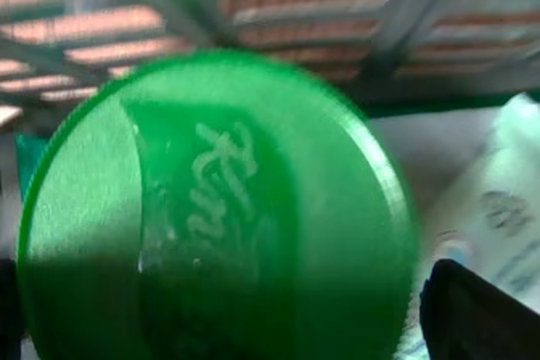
In the camera image, the pale green packet at (x=532, y=220) is present on which side of the lid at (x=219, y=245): right or left? Answer: right
If the lid had been mistakenly moved to exactly where the pale green packet at (x=532, y=220) is, which way would it need to go back in the image, left or right? Answer: left
Rebuilding this photo as paper cutout layers, should the pale green packet at (x=532, y=220) be placed in front of the lid? Answer: no
